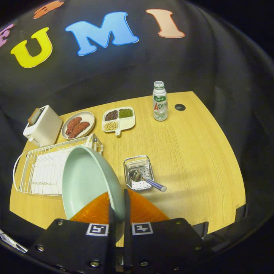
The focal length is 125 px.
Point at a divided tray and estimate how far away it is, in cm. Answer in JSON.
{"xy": [118, 119], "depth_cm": 57.1}
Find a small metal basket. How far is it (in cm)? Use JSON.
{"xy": [138, 171], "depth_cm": 37.1}
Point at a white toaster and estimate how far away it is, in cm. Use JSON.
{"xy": [43, 125], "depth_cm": 52.3}
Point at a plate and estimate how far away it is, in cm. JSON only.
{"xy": [86, 182], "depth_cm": 20.5}
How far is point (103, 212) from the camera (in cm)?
8.9
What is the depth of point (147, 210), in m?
0.090
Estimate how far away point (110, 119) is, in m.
0.588
